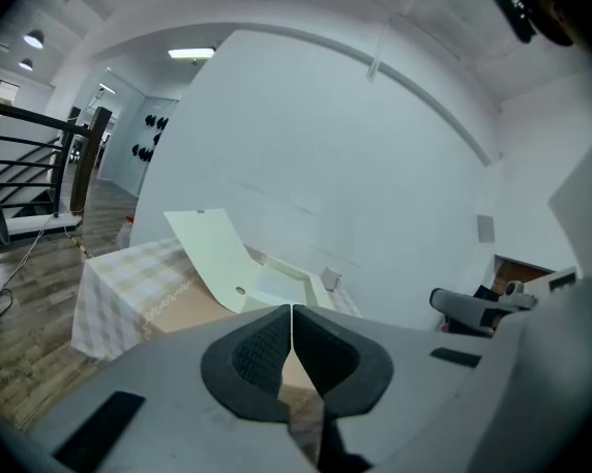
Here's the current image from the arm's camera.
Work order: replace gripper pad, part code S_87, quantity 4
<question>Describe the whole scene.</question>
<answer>The view is from a gripper in a bright indoor room with white walls and a wood-look floor. Ahead is a table with a checked cloth and an open pale box on it. On the left there is a dark railing and an opening to another area, with ceiling lights overhead.</answer>
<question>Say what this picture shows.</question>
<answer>A wide-angle view past a gripper's dark fingers shows an open, pale box on a cloth-covered table against a white wall.</answer>
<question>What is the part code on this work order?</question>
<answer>S_87</answer>
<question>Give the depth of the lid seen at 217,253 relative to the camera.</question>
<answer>Maybe 40.8cm.</answer>
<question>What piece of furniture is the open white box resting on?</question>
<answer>A table with a checked cloth</answer>
